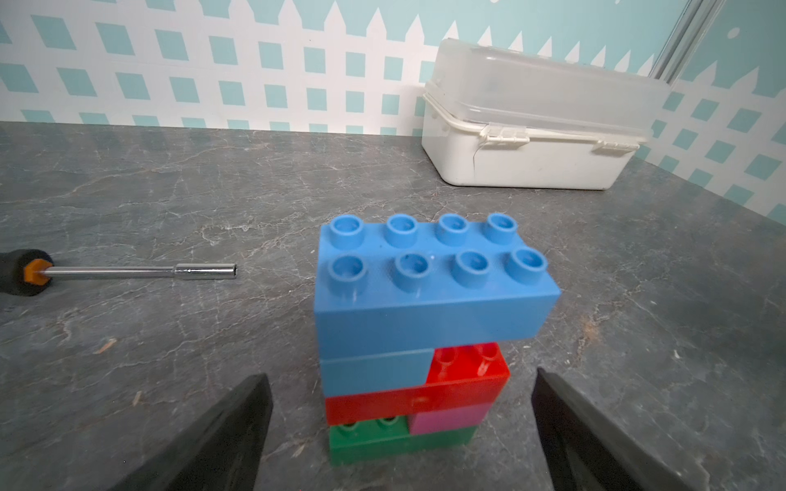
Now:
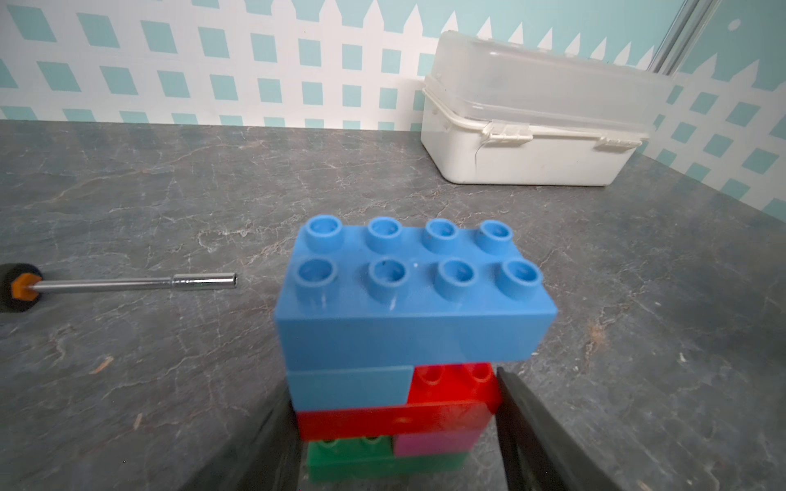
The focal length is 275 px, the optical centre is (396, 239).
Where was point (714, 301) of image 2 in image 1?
[711, 301]
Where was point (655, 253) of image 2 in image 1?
[653, 254]
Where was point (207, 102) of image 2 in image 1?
[216, 106]
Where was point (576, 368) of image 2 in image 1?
[568, 362]
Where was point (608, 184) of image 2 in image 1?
[607, 188]
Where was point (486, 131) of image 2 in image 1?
[484, 134]
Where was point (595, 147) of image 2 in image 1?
[592, 151]
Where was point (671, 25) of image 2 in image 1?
[670, 34]
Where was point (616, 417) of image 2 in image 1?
[606, 409]
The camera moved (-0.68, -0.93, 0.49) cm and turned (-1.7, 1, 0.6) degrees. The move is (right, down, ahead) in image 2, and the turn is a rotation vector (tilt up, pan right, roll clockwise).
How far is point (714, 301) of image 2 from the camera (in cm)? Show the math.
Same point in image 1: (711, 301)
Lens distortion: small
Without the rotation = (711, 301) rotated by (1.7, -1, -0.6) degrees = (699, 288)
Parallax in x = 699 − 714 = -15 px
Pixels from centre = 699 − 396 = 303 px
Depth = (focal length × move right − pixels from centre × move ahead) ÷ parallax = (275 × (-0.68) − 303 × 0.49) ÷ (-15) = (-187 − 148.47) ÷ (-15) = -335.47 ÷ (-15) = 22.4 cm
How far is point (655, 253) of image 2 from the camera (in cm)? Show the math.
Same point in image 1: (653, 254)
Lens distortion: small
Without the rotation = (653, 254) rotated by (1.7, -1, -0.6) degrees = (644, 243)
Parallax in x = 644 − 655 = -11 px
Pixels from centre = 644 − 396 = 248 px
Depth = (focal length × move right − pixels from centre × move ahead) ÷ parallax = (275 × (-0.68) − 248 × 0.49) ÷ (-11) = (-187 − 121.52) ÷ (-11) = -308.52 ÷ (-11) = 28.0 cm
